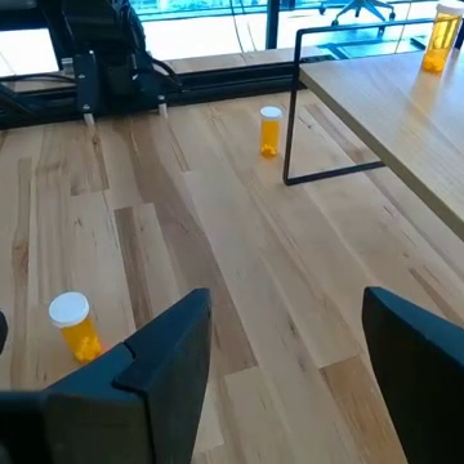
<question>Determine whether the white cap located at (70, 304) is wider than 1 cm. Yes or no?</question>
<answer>Yes</answer>
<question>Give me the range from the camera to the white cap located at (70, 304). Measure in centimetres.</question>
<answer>29.7</answer>
